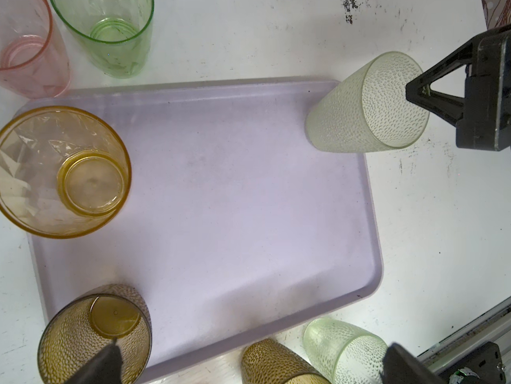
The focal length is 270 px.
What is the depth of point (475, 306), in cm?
43.0
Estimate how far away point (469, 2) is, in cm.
44.4
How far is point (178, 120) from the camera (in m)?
0.289
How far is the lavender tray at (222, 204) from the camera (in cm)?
30.3
